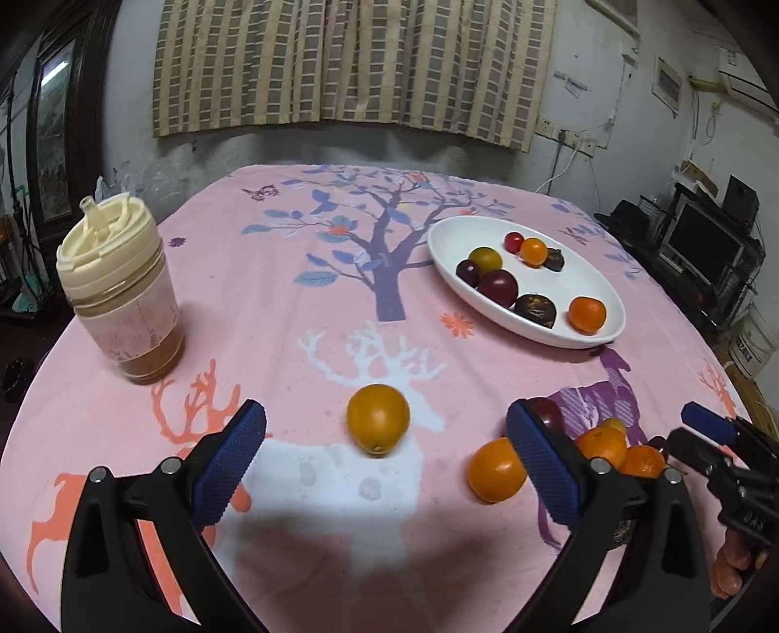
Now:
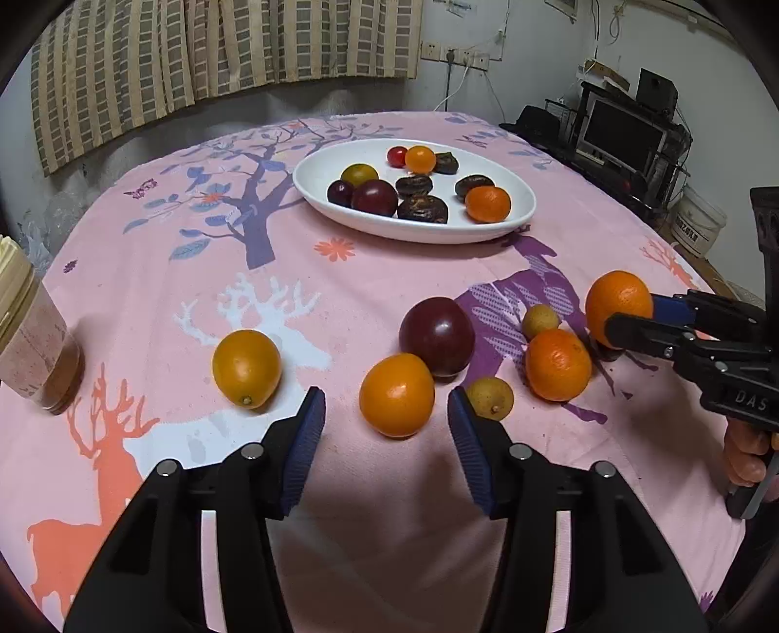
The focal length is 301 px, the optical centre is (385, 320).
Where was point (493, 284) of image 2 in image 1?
[578, 389]
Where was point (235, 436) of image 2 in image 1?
[348, 470]
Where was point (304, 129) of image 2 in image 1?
[426, 183]
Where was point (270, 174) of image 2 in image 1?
[396, 224]
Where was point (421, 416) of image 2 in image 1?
[515, 489]
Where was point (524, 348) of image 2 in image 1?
hidden
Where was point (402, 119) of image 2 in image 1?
[514, 196]
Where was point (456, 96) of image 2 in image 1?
[561, 178]
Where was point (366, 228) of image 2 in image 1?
[488, 314]
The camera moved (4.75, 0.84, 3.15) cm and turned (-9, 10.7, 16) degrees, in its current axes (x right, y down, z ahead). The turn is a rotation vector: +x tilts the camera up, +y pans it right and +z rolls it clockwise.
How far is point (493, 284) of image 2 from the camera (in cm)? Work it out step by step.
In image 1: (578, 389)
Lens distortion: too large to triangulate
Depth by eye ≈ 21.5 cm
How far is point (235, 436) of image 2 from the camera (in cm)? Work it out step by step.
In image 1: (348, 470)
Lens distortion: too large to triangulate
Depth by eye ≈ 13.1 cm
